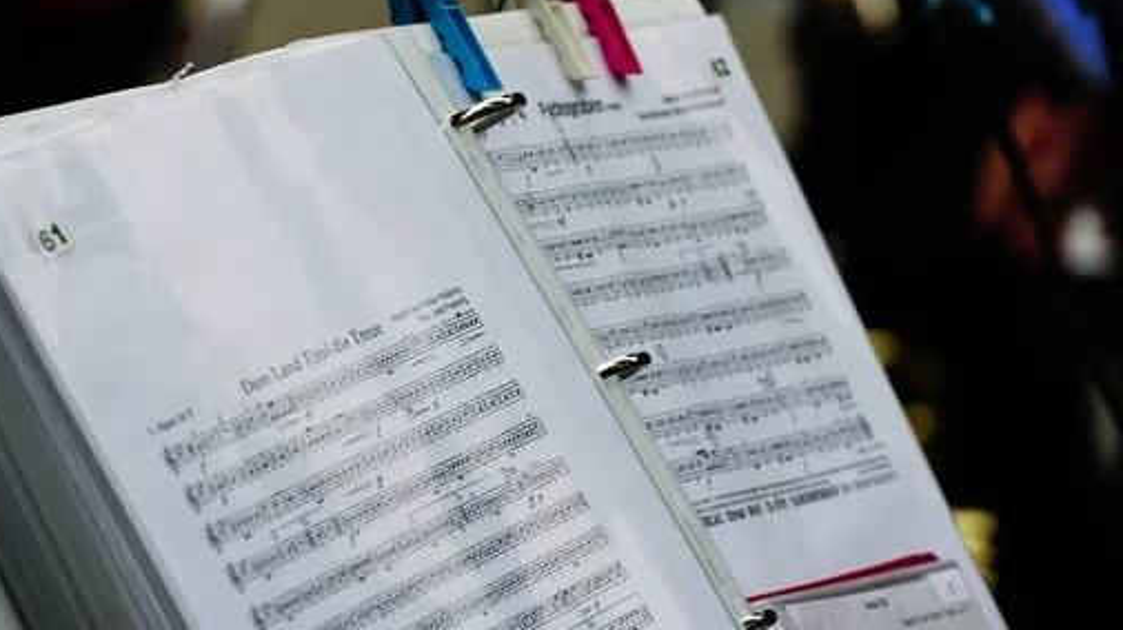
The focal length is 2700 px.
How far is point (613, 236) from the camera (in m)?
0.767
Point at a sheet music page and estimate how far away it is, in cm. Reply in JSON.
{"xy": [717, 307], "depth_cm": 78.5}
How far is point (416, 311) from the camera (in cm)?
67.3
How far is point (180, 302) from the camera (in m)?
0.640
